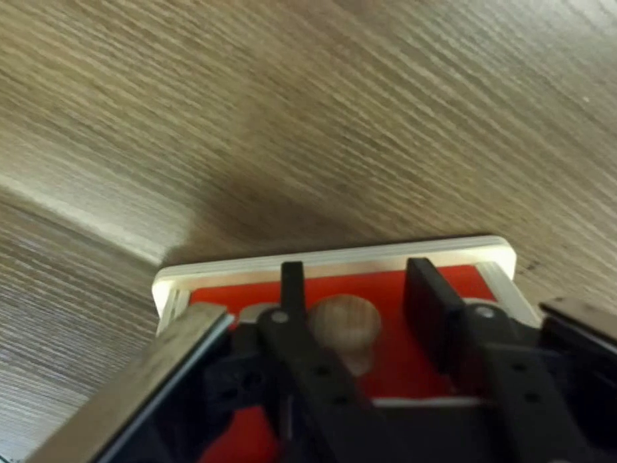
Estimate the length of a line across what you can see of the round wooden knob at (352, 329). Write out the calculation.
True size ≈ 2.4 cm
Edges: (321, 299), (373, 350)
Size in the image = √((373 - 321)² + (350 - 299)²) = 73 px
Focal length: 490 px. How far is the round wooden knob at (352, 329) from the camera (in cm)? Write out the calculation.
Distance from the camera = focal length × true size / size in the image = 490 × 2.4 / 73 = 16.1 cm
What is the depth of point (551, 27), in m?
0.16
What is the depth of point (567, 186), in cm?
19.0
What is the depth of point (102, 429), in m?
0.09
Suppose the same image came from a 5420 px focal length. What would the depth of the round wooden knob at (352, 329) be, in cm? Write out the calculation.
Distance from the camera = focal length × true size / size in the image = 5420 × 2.4 / 73 = 178.2 cm
